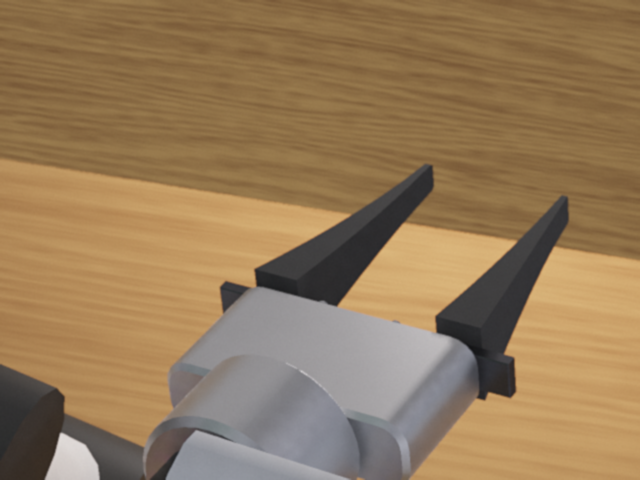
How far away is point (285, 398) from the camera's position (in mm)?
968

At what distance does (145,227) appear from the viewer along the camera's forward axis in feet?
4.81

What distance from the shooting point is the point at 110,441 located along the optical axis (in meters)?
1.22

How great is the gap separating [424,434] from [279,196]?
1.28 metres

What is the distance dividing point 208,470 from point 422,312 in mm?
697

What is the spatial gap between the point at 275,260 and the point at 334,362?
7.9 centimetres

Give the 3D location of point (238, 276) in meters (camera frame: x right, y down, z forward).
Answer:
(-0.046, 0.021, 1.453)

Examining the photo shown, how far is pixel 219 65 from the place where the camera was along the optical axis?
2.33 metres

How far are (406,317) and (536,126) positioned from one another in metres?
0.88

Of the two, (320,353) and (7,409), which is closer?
(7,409)

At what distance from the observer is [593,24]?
2342 millimetres

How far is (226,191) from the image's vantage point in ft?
7.44

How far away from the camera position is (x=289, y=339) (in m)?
1.03

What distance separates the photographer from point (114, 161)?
2.28 m

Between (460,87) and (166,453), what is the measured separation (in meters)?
1.37

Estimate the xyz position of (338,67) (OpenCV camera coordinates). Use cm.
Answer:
(1.7, -15.5, 232.3)

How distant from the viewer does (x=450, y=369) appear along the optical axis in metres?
1.01

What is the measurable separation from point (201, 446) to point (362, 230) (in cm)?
35.0

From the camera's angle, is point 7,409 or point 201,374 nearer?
point 7,409

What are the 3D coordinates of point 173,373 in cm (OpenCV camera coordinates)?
(-5.8, 5.3, 102.3)
